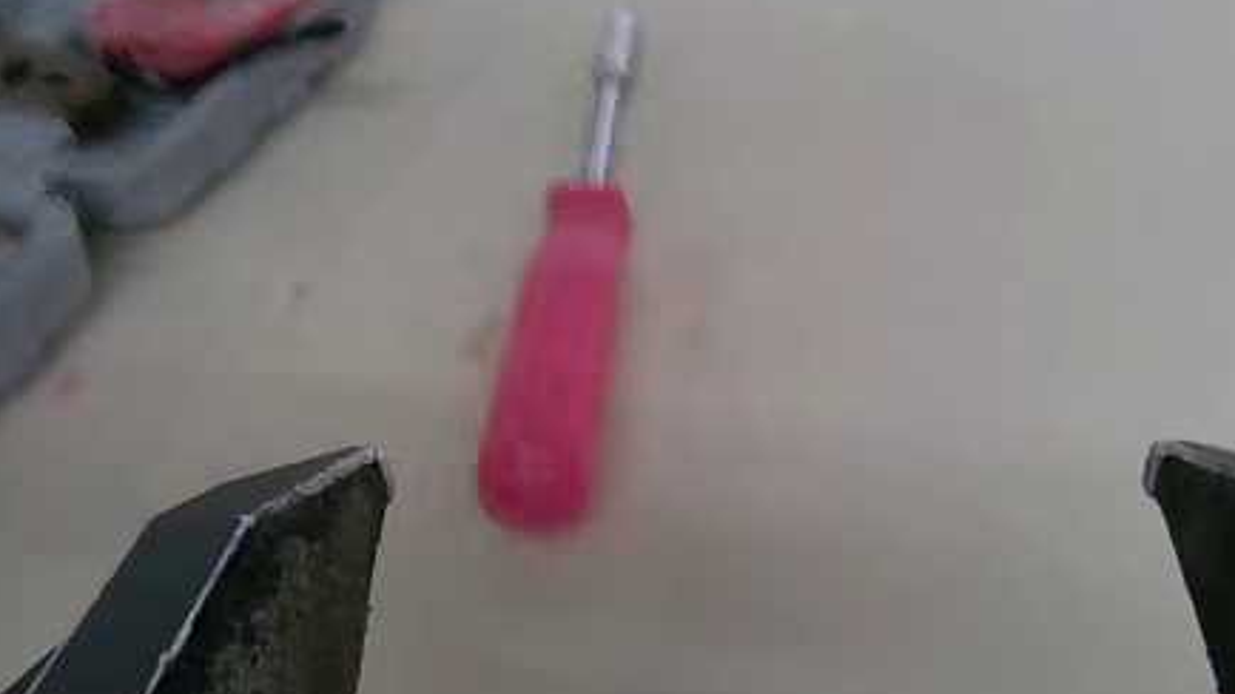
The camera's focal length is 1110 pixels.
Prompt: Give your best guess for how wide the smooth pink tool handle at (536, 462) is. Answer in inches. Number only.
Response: 0.8

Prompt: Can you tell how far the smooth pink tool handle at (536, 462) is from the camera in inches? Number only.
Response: 7.7

